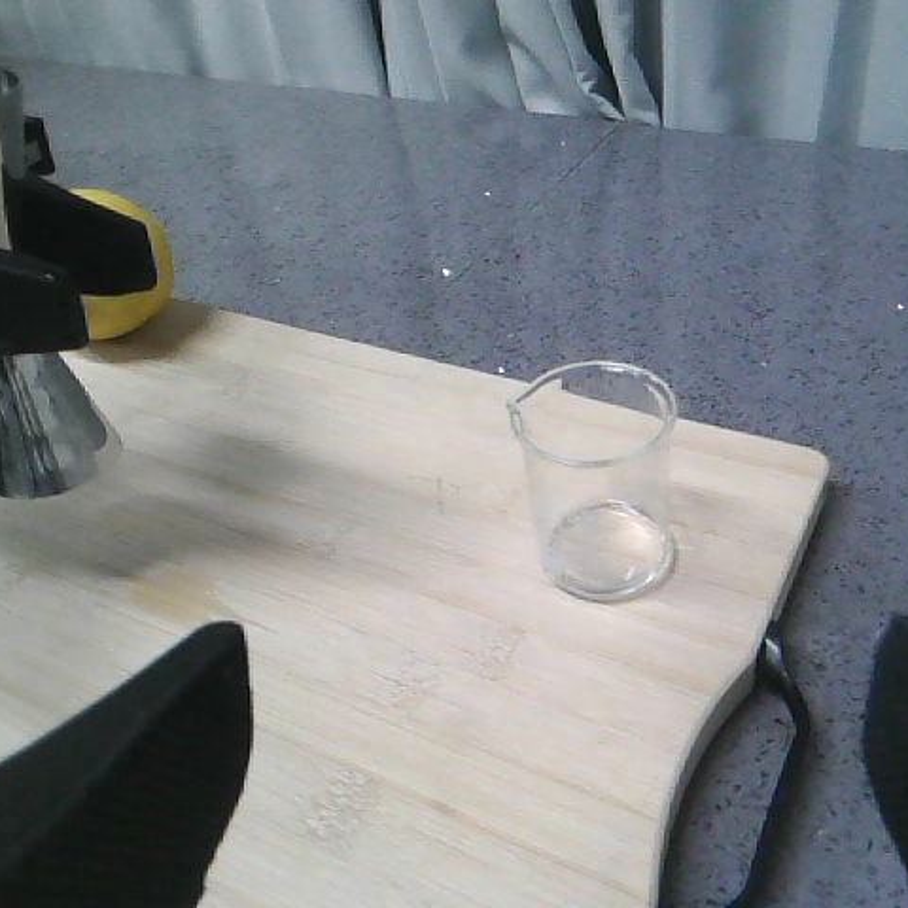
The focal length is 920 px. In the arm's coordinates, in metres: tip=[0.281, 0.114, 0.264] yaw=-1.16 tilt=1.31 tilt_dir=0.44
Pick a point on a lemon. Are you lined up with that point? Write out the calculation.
Lemon: pixel (116, 316)
Going straight down, the gripper lands: below the picture
Offset right in the picture ≈ -0.205 m
Offset up in the picture ≈ 0.286 m
Picture right, in the arm's axes = (cos(yaw), sin(yaw)) = (cos(-1.16), sin(-1.16)) = (0.399, -0.917)
Picture up, in the arm's axes = (-sin(yaw), cos(yaw)) = (0.917, 0.399)
Move = offset right * picture right + offset up * picture up = -0.205 * (0.399, -0.917) + 0.286 * (0.917, 0.399) = (0.180, 0.302) m
Goal = tip + move = (0.281, 0.114) + (0.180, 0.302) = (0.461, 0.416) m
Length of the move = sqrt(0.180^2 + 0.302^2) = 0.352 m
Lined up (within 0.02 m)? 0.352 >= 0.02, so no
